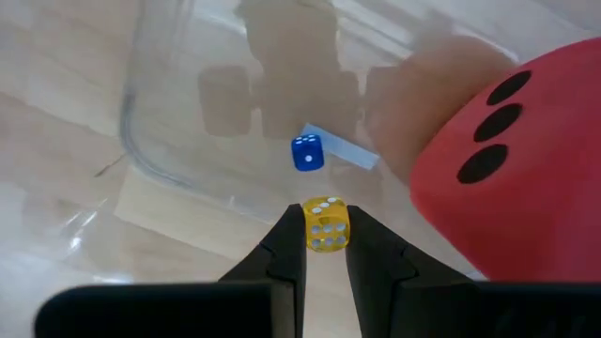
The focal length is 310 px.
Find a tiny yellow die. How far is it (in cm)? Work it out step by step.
Pixel: (326, 223)
Edges: (324, 196), (329, 252)
Size in pixels = sqrt((329 - 324)**2 + (252 - 196)**2) = 56 px
Real size ~ 1.8 cm
Distance from the camera = focal length * real size / size in pixels = 310 * 1.8 / 56 = 10.0 cm
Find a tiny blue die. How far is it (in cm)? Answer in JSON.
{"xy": [306, 153], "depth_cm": 14.7}
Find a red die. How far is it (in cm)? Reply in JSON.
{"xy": [506, 178], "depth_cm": 8.4}
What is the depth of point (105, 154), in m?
0.157
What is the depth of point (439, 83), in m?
0.143
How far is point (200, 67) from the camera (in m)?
0.140
